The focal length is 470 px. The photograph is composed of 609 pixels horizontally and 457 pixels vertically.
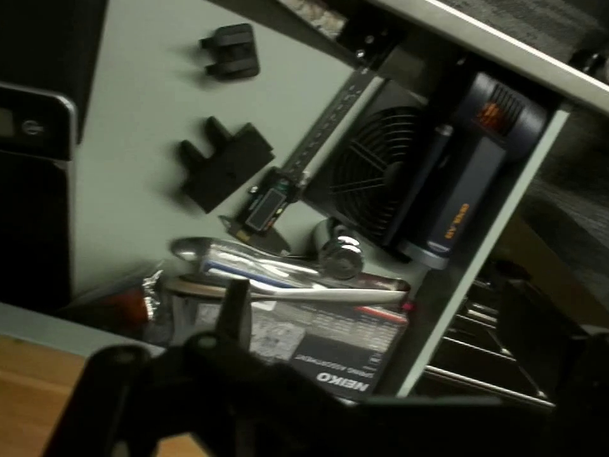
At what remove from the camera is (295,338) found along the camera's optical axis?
0.45 meters

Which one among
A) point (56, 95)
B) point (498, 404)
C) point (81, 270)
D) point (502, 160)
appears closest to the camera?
point (498, 404)

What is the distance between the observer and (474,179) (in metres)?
0.39

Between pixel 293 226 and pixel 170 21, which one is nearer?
pixel 170 21

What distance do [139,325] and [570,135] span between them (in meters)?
1.41

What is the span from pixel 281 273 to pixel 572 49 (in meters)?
1.28

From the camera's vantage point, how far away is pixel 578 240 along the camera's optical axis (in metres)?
1.20

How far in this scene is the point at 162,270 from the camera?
0.42 m

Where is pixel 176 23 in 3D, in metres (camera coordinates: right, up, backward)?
(-0.101, 0.161, -0.364)

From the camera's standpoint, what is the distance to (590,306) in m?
0.73

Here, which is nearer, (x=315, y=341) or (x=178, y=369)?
(x=178, y=369)

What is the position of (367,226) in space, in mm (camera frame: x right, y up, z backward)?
(59, 2, -437)

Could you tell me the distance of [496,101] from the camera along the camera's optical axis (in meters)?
0.36

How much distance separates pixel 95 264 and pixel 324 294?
21.6cm

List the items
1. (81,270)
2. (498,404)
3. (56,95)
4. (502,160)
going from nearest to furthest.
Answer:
1. (498,404)
2. (56,95)
3. (502,160)
4. (81,270)

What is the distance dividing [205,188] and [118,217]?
96mm

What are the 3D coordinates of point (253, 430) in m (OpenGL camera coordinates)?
(-0.010, -0.041, -0.094)

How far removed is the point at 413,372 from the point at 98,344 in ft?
0.93

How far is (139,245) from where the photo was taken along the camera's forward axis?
428 millimetres

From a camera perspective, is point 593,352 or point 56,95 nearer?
point 593,352

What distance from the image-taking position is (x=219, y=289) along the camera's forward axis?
40.3 centimetres

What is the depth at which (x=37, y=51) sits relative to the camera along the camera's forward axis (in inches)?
13.21

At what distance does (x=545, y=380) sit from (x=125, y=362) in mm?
114
